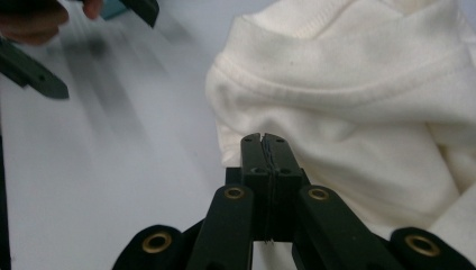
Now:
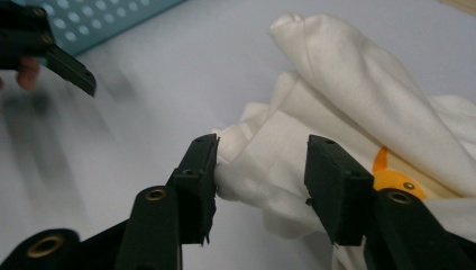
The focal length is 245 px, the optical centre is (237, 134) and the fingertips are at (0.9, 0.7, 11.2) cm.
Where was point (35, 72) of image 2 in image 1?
[99, 2]
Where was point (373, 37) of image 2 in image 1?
out of view
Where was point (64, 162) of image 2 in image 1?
[123, 94]
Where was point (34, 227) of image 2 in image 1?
[97, 153]
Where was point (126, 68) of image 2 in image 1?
[180, 15]
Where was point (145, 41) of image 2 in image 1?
out of view
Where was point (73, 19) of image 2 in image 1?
out of view
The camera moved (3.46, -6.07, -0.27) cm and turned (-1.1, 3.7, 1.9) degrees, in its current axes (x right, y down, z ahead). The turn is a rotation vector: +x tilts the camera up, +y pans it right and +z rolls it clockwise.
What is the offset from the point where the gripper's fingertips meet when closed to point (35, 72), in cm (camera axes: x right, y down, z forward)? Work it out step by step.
Same point in image 1: (99, 2)
Lens distortion: small
With the camera's turn undone = (99, 2) rotated by (1.1, -3.7, -1.9) degrees = (71, -5)
Parallax in y = -5 - 72 = -77 px
Pixels from centre = -5 - 134 = -139 px
Depth = (focal length * move down - pixels from centre * move ahead) / parallax = (245 * (-6.07) - (-139) * (-0.27)) / (-77) = (-1487.15 - 37.53) / (-77) = -1524.68 / (-77) = 19.8 cm
Right of the camera ≈ -16.5 cm
Down from the camera ≈ -5.1 cm
From the fingertips = (right, down, depth) - fingertips = (-16.5, -5.1, 19.8) - (0.9, 0.7, 11.2) = (-17.4, -5.8, 8.6) cm
Between the fingers? no
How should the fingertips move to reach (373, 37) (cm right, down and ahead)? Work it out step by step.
Same point in image 1: out of view, so can't triangulate
Depth ≈ 24.6 cm
Right of the camera ≈ 13.8 cm
Down from the camera ≈ -9.9 cm
From the fingertips = (right, down, depth) - fingertips = (13.8, -9.9, 24.6) - (0.9, 0.7, 11.2) = (12.9, -10.6, 13.4) cm
Between the fingers? no
